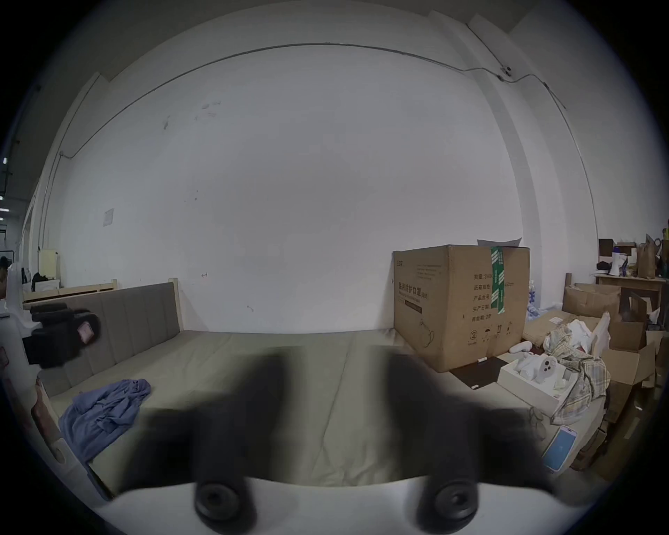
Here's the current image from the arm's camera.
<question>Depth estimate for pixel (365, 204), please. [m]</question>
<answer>about 1.222 meters</answer>
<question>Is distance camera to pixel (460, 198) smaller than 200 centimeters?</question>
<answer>yes</answer>
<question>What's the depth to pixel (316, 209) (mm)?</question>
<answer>about 1203 millimeters</answer>
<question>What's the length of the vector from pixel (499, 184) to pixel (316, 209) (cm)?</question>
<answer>about 167.7 centimeters</answer>
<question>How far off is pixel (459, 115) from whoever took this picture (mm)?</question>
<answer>about 1237 millimeters</answer>
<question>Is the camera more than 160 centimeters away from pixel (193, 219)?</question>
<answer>no</answer>
